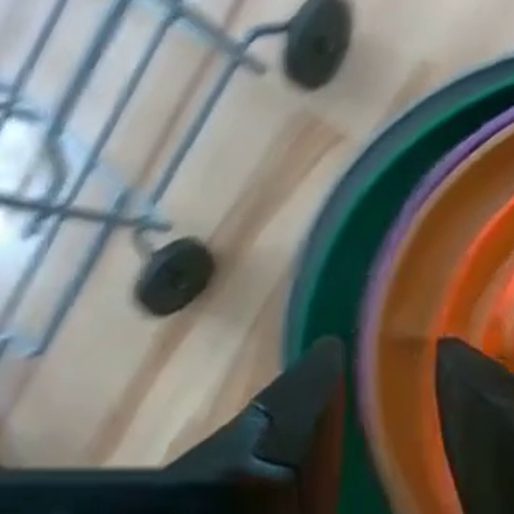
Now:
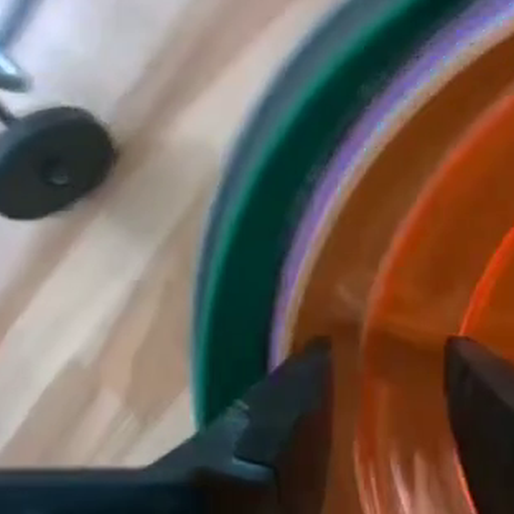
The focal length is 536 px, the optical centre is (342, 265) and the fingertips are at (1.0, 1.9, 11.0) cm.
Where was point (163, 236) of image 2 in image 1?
[251, 319]
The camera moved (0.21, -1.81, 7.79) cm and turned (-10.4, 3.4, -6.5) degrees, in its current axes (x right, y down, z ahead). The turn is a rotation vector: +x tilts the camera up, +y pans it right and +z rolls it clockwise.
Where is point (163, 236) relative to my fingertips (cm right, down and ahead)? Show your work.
In image 1: (251, 319)
Lens distortion: small
Without the rotation = (251, 319) rotated by (10.4, -3.4, 6.5) degrees = (218, 209)
Disparity in x = 218 − 163 = 55 px
Pixels from centre = 218 − 342 = -124 px
Depth = (focal length × move right − pixels from centre × move ahead) / disparity = (536 × 0.21 − (-124) × 7.79) / 55 = (112.56 − (-965.96)) / 55 = 1078.52 / 55 = 19.6 cm
Right of the camera = (x − centre x) × depth / focal length = (163 − 342) × 19.6 / 536 = -6.5 cm
Down from the camera = (y − centre y) × depth / focal length = (236 − 265) × 19.6 / 536 = -1.1 cm
From the fingertips = (right, down, depth) − fingertips = (-6.5, -1.1, 19.6) − (1.0, 1.9, 11.0) = (-7.5, -3.0, 8.6) cm
Would the fingertips close on that exact spot? no
